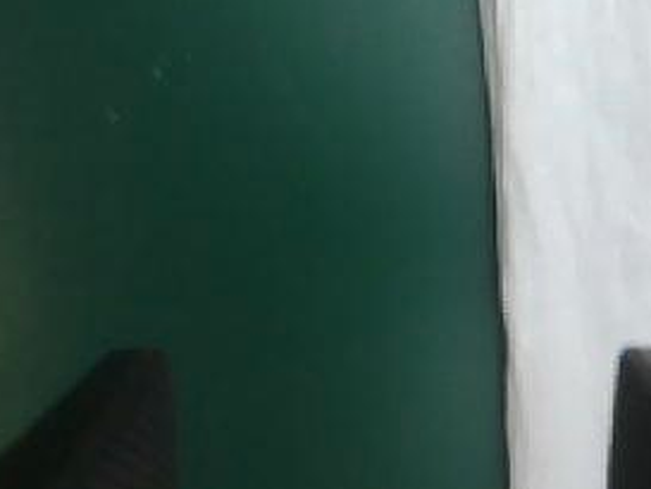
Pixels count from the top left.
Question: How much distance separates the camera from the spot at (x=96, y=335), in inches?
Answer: I'd estimate 10.4 in.

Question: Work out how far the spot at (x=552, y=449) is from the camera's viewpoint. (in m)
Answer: 0.258 m or so.

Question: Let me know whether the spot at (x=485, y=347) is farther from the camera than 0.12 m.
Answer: Yes

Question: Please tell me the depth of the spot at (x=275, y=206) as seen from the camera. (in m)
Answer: Around 0.259 m.

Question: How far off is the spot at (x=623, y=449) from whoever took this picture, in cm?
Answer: The depth is 11.4 cm.

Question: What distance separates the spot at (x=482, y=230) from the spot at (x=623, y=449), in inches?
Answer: Close to 5.7 in.

